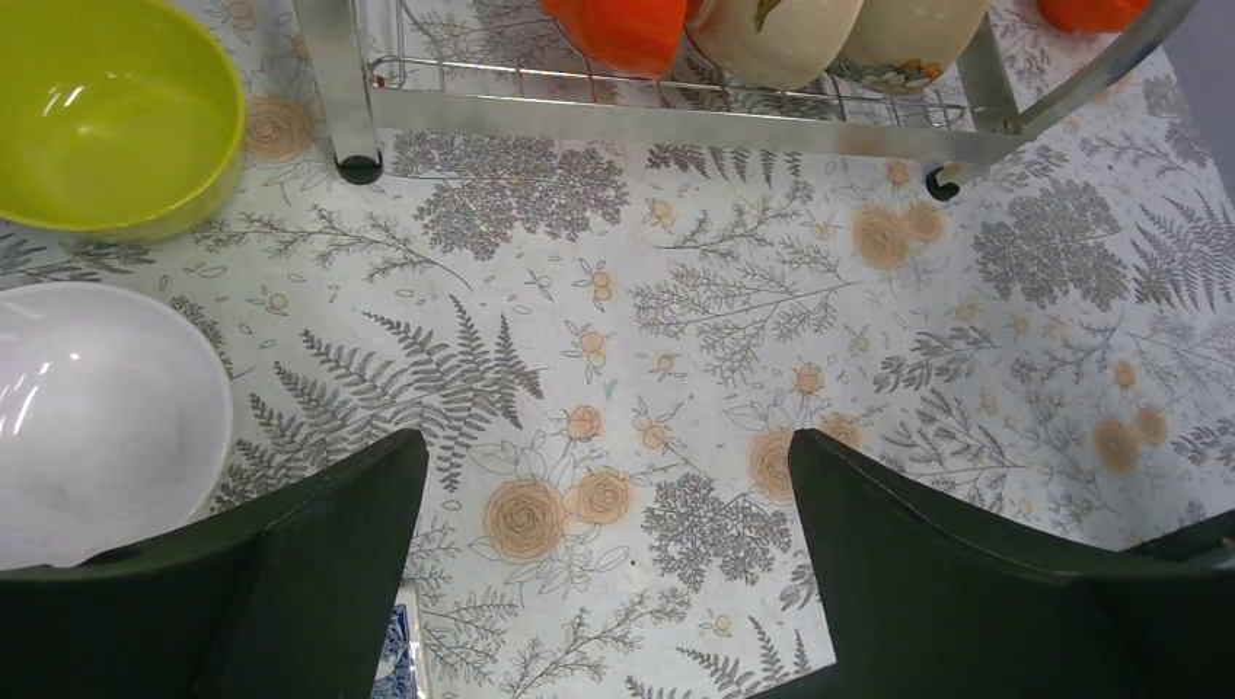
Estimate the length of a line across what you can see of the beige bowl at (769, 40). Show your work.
Actual span ~ 7.4 cm
Opposite edges: (695, 45), (842, 45)
Apparent span = 842 - 695 = 147 px
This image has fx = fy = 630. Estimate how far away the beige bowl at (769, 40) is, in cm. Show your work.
Distance from the camera = focal length * actual span / apparent span = 630 * 7.4 / 147 = 31.7 cm
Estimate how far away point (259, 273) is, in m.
0.301
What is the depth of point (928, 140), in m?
0.353
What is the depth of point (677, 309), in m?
0.359
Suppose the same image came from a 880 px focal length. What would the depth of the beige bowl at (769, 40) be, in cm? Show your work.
Distance from the camera = focal length * actual span / apparent span = 880 * 7.4 / 147 = 44.3 cm
